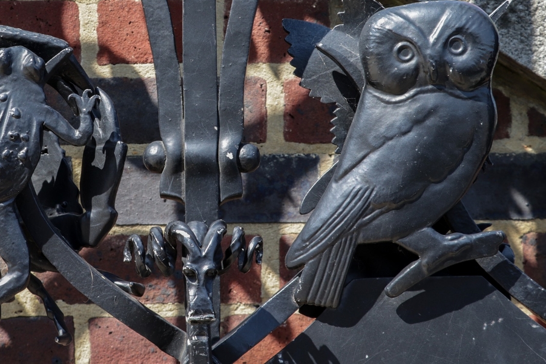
Could you estimate how far the spot at pixel [27, 140] is from the camera?
1: 59.7 in
2: 38.7 in
3: 25.1 in
4: 92.2 in
Answer:
2: 38.7 in
Which sits closer to the camera, the brick @ [120, 269] or the metal owl sculpture @ [394, 136], in this frame?
1: the metal owl sculpture
2: the brick
Answer:
1: the metal owl sculpture
For the spot at pixel [527, 85] and the spot at pixel [23, 197], which is farther from the camera?
1: the spot at pixel [527, 85]
2: the spot at pixel [23, 197]
Answer:
1: the spot at pixel [527, 85]
